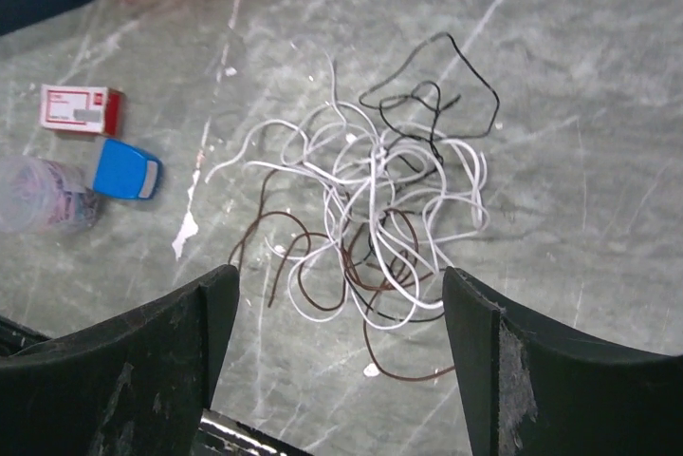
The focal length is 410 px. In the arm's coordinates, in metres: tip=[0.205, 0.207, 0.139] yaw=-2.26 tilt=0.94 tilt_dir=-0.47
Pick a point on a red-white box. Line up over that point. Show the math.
Red-white box: at (81, 109)
Spot straight below the gripper: (404, 262)
Offset right in the image ≈ -0.262 m
Offset up in the image ≈ 0.121 m
Image right, in the arm's axes = (cos(yaw), sin(yaw)) = (cos(-2.26), sin(-2.26)) = (-0.636, -0.772)
Image up, in the arm's axes = (-sin(yaw), cos(yaw)) = (0.772, -0.636)
Move = offset right × image right + offset up × image up = -0.262 × (-0.636, -0.772) + 0.121 × (0.772, -0.636) = (0.260, 0.125) m
Target = tip + move = (0.205, 0.207) + (0.260, 0.125) = (0.465, 0.332) m
Distance to move = √(0.260² + 0.125²) = 0.288 m
Already lined up (within 0.02 m)? 0.288 ≥ 0.02, so no
